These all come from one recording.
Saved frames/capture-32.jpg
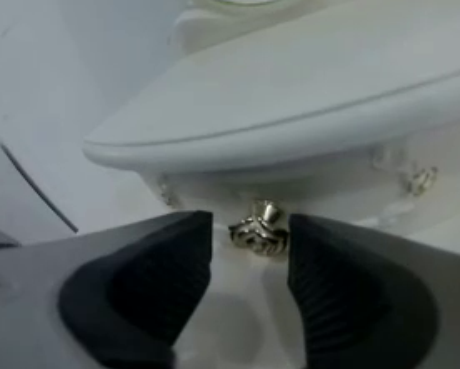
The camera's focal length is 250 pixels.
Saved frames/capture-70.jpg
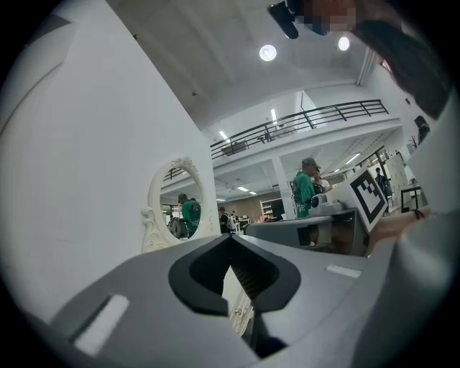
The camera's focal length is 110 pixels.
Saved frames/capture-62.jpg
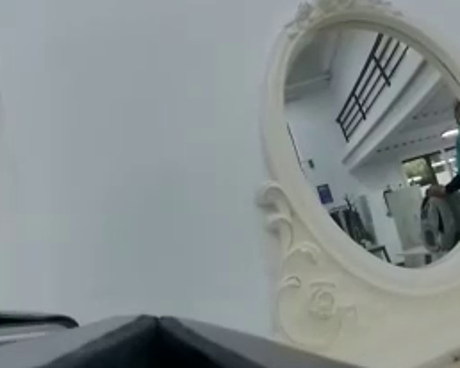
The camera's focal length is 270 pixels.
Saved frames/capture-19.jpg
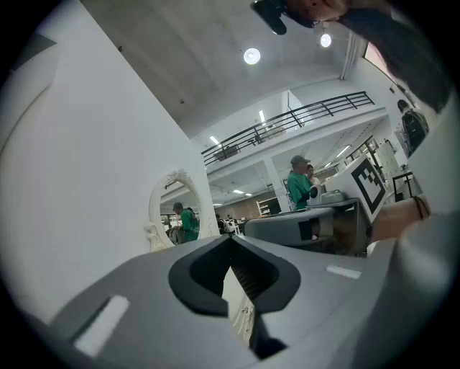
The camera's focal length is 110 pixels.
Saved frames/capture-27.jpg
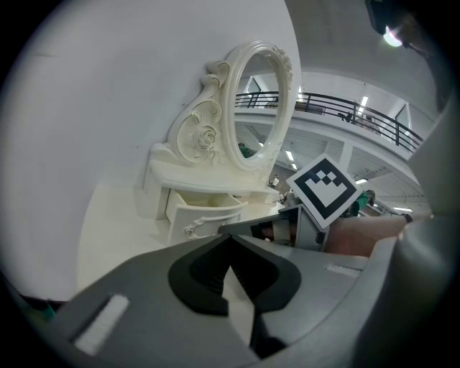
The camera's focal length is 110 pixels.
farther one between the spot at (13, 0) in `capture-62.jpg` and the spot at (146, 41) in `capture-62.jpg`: The spot at (13, 0) in `capture-62.jpg`
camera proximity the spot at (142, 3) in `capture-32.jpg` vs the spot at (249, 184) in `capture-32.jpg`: The spot at (249, 184) in `capture-32.jpg`
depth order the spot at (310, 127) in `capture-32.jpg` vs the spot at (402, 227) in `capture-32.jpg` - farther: The spot at (402, 227) in `capture-32.jpg`
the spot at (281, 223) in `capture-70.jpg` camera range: 10.8 cm
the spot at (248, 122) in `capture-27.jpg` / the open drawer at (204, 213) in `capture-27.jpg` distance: 408.9 cm
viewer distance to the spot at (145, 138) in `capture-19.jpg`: 71.5 cm
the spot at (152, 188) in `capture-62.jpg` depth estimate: 61.1 cm
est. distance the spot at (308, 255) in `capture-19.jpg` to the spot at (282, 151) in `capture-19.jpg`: 342.3 cm
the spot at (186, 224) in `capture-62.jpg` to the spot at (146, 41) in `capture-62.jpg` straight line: 55.0 cm
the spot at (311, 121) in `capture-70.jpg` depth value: 281.1 cm
